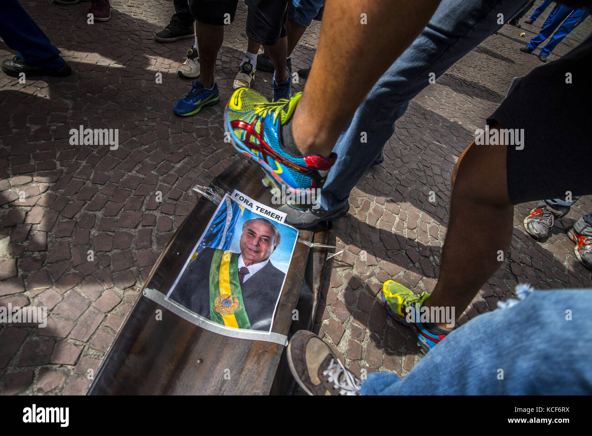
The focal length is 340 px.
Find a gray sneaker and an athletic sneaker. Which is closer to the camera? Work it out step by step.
Gray sneaker: pixel (319, 367), depth ≈ 65.5 cm
Athletic sneaker: pixel (268, 141), depth ≈ 56.3 cm
Depths: 56.3 < 65.5
Closer: athletic sneaker
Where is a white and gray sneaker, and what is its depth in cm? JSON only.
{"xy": [542, 220], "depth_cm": 123.4}
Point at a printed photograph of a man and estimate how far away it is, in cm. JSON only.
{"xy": [236, 278], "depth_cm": 78.8}
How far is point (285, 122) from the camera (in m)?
0.55
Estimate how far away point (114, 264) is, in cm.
77.1
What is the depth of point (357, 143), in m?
0.76
